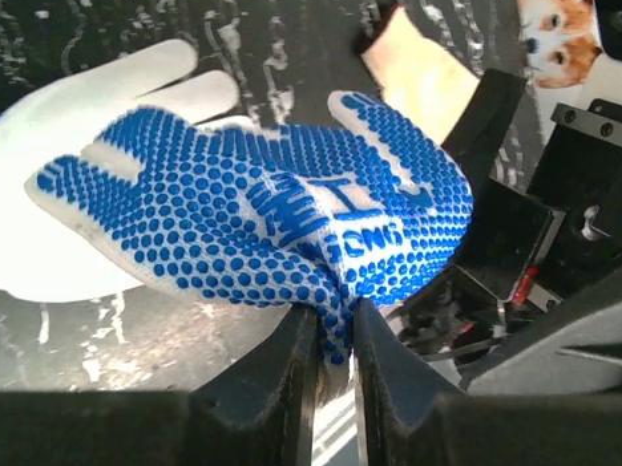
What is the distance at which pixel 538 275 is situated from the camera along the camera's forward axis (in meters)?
0.24

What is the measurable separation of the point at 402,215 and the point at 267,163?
4.4cm

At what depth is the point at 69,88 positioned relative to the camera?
306mm

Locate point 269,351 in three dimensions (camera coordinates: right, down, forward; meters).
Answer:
(-0.008, 0.022, 0.099)

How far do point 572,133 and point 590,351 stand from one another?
110 mm

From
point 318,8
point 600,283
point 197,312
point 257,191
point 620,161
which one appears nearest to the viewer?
point 257,191

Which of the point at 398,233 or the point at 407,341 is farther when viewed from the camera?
the point at 407,341

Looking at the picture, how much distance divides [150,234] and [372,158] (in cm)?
7.8

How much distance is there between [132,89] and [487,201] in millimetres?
224

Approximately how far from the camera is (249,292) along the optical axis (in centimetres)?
13.1

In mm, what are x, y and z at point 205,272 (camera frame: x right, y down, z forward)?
(-26, 10, 131)

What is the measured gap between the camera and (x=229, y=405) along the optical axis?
7.3 centimetres

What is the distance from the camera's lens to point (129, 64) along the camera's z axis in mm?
329

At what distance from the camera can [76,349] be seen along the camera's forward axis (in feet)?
1.04

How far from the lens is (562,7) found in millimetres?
656

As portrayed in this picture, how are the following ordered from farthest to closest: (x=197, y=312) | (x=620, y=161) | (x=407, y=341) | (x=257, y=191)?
(x=407, y=341) > (x=197, y=312) > (x=620, y=161) > (x=257, y=191)

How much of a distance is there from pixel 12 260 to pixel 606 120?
303mm

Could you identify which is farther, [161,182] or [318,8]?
[318,8]

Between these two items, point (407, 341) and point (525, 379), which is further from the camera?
point (407, 341)

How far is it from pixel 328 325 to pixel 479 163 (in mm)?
145

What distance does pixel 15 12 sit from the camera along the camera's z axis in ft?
0.96

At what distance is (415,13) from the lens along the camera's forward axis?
50.4 centimetres

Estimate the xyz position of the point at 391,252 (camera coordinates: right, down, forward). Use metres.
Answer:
(0.024, 0.006, 0.151)
